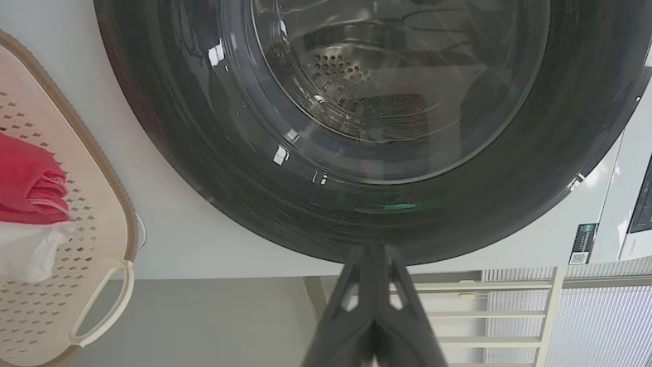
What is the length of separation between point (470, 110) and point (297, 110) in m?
0.176

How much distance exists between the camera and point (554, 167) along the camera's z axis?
365 millimetres

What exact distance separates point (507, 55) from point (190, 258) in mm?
445

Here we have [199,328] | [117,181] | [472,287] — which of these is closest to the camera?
[117,181]

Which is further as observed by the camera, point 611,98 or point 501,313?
point 501,313

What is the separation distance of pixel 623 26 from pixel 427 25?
0.161m

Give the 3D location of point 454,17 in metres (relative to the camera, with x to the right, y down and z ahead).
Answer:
(0.116, -0.149, 0.355)

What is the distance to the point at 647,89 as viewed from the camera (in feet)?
1.138

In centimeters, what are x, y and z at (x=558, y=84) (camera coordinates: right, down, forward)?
(20.6, -8.8, 33.8)

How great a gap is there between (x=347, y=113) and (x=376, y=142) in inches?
1.67

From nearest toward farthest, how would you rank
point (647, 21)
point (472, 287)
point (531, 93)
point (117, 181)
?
point (647, 21) < point (531, 93) < point (117, 181) < point (472, 287)

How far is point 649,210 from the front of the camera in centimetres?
42.4

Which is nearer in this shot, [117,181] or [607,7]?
[607,7]

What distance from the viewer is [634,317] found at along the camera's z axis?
1.272m

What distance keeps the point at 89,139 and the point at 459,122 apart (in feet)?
1.254

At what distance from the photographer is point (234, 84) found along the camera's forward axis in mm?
411

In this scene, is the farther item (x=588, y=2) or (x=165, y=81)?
(x=165, y=81)

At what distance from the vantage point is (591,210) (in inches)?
16.82

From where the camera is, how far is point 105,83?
0.426m

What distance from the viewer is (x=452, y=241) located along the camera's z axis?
419 millimetres

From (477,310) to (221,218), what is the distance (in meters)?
1.168

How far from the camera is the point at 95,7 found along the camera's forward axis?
0.361m

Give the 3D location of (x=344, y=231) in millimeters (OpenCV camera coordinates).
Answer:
(21, 52, 440)
